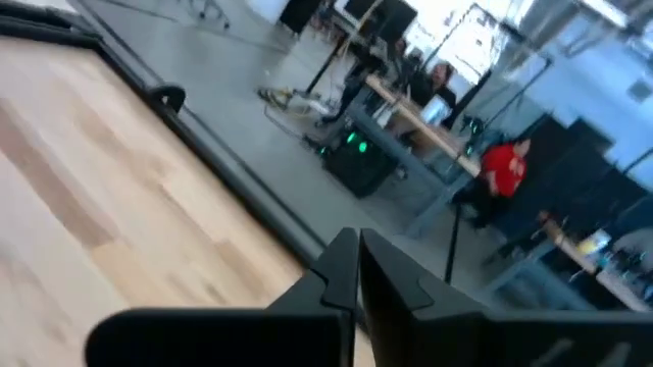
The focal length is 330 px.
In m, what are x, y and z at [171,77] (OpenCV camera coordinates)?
(-1.200, -0.824, 2.550)

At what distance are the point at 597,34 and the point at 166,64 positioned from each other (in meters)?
3.96

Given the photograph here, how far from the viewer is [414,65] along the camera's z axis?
3148 mm

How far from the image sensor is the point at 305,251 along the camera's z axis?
1.686 ft

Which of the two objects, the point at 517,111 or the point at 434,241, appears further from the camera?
the point at 517,111

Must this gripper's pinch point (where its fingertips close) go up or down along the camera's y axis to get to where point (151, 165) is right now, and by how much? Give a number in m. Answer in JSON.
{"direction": "up", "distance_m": 0.045}

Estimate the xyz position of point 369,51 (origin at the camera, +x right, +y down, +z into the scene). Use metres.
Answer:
(0.413, -1.277, 3.173)

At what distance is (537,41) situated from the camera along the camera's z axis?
3.33 metres

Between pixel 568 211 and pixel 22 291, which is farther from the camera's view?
pixel 568 211

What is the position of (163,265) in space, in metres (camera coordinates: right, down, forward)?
(-0.181, 0.090, 0.366)

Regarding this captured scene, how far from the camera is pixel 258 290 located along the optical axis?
1.393 ft

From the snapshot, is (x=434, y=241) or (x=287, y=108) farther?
(x=287, y=108)

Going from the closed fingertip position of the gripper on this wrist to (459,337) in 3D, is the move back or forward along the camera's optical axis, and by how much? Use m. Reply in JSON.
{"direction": "back", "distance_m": 0.067}

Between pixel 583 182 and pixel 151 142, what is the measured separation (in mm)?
3785

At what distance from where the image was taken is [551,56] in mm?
3307

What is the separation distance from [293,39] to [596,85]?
3.89 m

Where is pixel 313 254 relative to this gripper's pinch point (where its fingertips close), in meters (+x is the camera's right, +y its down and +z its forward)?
(-0.031, 0.091, 0.407)

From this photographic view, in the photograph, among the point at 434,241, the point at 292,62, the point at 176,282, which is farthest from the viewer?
the point at 292,62

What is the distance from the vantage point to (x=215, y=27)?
4135mm

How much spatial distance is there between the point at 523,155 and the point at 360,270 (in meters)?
3.69

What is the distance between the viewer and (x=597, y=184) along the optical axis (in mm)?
3099

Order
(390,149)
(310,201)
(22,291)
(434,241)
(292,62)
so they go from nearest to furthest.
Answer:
1. (22,291)
2. (310,201)
3. (390,149)
4. (434,241)
5. (292,62)

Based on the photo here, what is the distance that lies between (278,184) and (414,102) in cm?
151.9

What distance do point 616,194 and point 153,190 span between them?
153.73 inches

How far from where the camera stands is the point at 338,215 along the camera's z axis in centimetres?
252.2

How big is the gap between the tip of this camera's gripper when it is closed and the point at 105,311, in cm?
29.9

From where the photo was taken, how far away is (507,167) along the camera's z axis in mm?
3137
